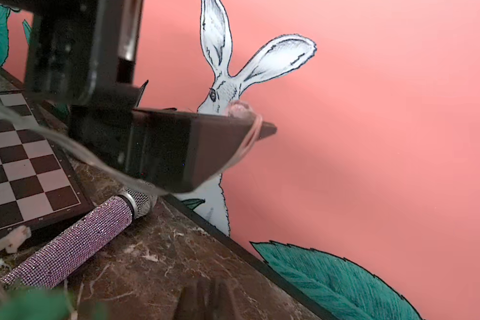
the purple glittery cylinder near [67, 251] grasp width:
4 centimetres
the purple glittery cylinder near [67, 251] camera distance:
35 centimetres
